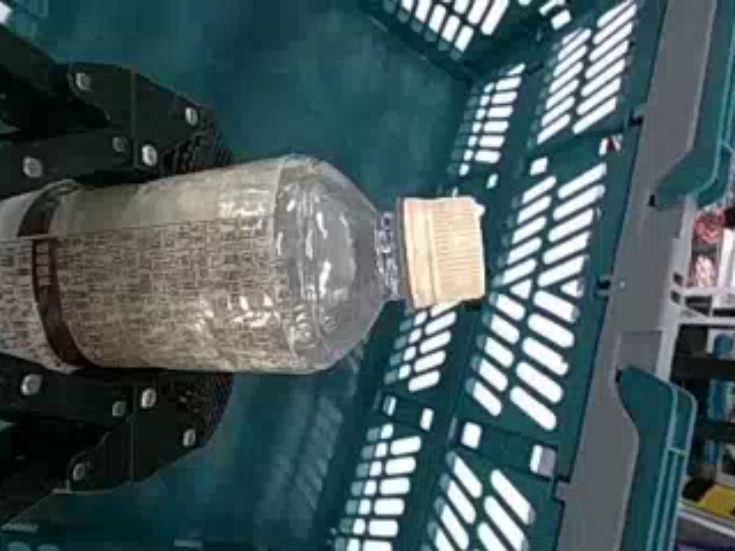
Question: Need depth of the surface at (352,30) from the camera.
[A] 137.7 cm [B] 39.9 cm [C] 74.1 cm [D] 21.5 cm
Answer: [B]

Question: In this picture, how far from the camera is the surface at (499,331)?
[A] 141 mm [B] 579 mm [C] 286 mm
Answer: [C]

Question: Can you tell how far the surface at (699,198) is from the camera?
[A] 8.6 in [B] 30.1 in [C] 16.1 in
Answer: [A]

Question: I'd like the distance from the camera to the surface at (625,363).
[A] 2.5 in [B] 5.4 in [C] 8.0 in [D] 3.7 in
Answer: [C]

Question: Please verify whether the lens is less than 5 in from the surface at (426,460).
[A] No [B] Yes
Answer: [A]

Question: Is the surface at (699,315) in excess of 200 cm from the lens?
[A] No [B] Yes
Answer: [A]

